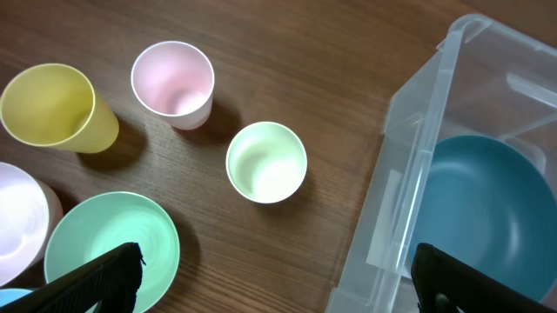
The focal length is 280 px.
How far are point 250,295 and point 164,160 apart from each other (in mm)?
185

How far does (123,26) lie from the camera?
1.182ft

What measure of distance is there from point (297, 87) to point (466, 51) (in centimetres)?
19.5

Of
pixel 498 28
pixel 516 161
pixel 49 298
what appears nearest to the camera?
pixel 49 298

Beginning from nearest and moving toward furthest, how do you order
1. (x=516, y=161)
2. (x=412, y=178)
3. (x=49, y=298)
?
1. (x=49, y=298)
2. (x=412, y=178)
3. (x=516, y=161)

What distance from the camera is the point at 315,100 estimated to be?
376 millimetres

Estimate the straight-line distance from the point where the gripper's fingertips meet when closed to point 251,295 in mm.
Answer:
255

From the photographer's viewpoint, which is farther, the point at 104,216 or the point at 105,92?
the point at 105,92

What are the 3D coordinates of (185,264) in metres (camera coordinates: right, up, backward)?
(-0.104, -0.120, -0.315)

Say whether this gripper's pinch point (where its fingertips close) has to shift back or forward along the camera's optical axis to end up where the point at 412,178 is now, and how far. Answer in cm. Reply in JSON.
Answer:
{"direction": "forward", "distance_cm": 13.4}

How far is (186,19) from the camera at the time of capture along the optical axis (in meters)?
0.374

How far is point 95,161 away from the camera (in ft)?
1.059

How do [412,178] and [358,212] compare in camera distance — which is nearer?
[412,178]

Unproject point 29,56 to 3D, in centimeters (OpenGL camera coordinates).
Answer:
(-30.0, 12.1, -33.7)

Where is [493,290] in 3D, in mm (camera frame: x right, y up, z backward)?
(48, -30, -62)

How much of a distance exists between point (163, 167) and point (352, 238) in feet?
0.797

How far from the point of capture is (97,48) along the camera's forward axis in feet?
1.149

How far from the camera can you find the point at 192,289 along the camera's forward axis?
0.311 m

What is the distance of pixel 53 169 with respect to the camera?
1.035 ft

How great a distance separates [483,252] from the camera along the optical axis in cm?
35.4

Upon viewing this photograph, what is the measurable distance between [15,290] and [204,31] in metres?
0.341

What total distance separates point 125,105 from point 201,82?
101mm

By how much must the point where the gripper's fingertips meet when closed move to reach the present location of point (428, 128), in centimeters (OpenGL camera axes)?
(12.8, 5.8, -14.2)

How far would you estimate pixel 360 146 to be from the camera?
372mm

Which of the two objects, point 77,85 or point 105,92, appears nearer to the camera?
point 77,85

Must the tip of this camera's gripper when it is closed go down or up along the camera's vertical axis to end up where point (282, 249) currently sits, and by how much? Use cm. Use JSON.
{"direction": "down", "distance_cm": 7.5}

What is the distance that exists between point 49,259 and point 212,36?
308mm
